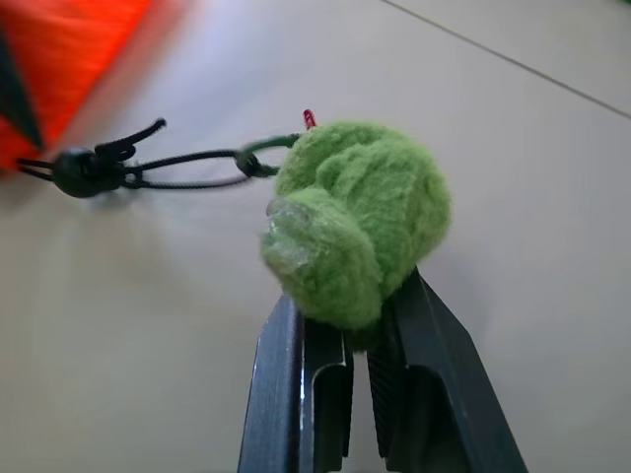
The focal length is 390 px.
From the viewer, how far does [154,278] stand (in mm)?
129

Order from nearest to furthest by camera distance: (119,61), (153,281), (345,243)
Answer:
(345,243) < (153,281) < (119,61)

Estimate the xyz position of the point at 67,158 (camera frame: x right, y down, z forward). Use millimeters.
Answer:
(-89, -28, 142)

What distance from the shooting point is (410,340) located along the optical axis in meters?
0.062

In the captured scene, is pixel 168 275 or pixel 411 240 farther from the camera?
pixel 168 275

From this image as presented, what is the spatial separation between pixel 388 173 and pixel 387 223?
1.0 cm

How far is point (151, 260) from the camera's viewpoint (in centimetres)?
13.3

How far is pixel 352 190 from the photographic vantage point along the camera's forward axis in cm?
7.2

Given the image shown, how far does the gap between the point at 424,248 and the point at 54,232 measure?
0.131 m

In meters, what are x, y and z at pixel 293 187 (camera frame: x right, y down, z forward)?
(-0.004, -0.010, 0.079)

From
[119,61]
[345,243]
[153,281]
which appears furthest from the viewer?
[119,61]

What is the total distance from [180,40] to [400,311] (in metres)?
0.208

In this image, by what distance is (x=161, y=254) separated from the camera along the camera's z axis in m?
0.134

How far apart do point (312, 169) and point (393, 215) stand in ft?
0.069

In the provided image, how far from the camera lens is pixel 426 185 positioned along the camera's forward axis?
2.81 inches

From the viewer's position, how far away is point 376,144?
0.251 ft

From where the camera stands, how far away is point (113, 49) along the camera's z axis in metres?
0.191

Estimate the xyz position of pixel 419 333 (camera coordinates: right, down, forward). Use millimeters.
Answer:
(18, 16, 63)

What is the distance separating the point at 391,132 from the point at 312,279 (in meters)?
0.038

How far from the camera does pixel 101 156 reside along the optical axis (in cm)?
14.7

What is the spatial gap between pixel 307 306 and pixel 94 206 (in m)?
0.117
